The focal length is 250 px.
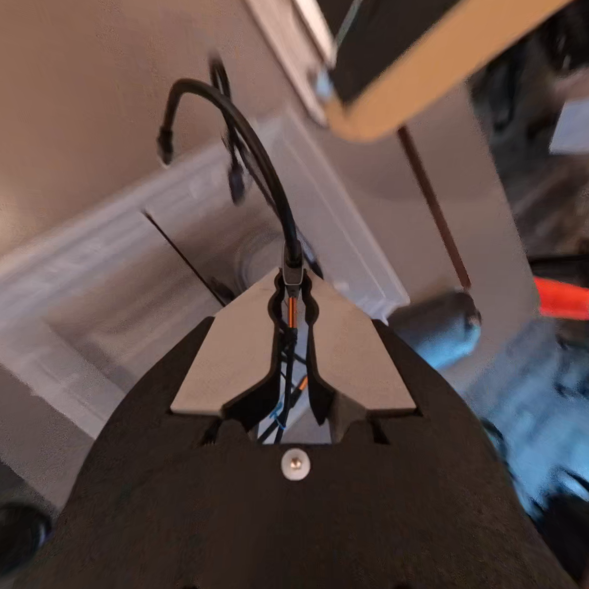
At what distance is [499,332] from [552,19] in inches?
61.86

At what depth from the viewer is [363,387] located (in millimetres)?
69

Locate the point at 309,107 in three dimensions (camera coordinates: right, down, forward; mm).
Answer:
(20, -237, 312)

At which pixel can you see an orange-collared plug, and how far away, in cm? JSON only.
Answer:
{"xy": [292, 313], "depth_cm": 12.6}

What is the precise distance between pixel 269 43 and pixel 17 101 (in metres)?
0.264

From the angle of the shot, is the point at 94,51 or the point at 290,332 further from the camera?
the point at 94,51

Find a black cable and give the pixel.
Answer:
(255, 143)

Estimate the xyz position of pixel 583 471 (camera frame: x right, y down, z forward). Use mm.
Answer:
(2436, 1497, 2084)

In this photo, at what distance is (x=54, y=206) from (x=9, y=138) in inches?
2.53

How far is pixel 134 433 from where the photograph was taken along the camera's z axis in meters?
0.058

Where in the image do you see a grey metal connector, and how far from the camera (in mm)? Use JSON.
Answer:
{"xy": [291, 271], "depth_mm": 116}

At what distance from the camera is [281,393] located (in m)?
0.278

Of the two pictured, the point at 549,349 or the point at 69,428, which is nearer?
the point at 69,428

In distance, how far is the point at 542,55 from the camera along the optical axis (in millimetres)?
1668

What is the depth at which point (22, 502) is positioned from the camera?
0.805 metres

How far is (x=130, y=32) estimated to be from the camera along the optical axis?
24.9cm

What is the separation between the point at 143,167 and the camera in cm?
25.5

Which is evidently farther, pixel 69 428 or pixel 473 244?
pixel 473 244

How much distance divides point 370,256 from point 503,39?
17.4 cm

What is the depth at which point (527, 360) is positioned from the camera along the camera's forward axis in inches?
68.83
